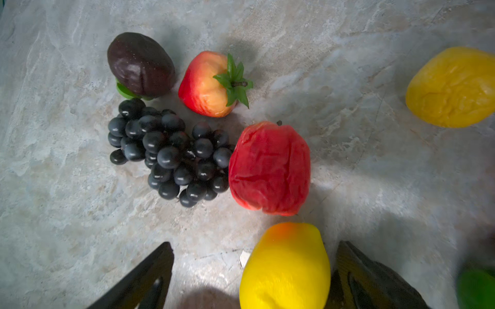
What would it take, sideways and vertically, for the arm to point at the red apple, in cm? Digits only. Positive means left and up. (-1, 2)
tcp to the red apple along the approach axis, how far
[cm] Digits only. 4
